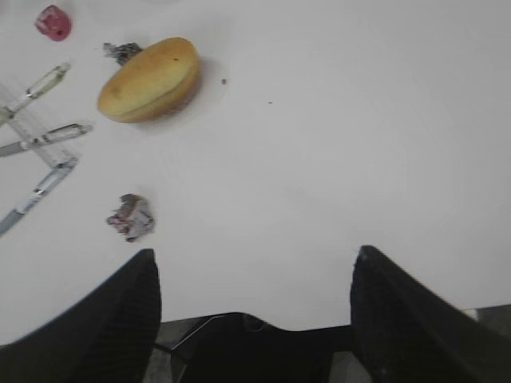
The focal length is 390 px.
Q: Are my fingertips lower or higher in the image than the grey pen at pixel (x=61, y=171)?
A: Lower.
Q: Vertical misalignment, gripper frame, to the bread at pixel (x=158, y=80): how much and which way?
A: 0.1cm up.
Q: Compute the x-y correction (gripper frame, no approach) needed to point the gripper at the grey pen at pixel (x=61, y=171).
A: 21.4cm left, then 10.8cm down.
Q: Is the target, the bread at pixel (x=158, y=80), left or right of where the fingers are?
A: Left.
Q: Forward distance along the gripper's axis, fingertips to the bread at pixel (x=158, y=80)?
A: 28.5cm.
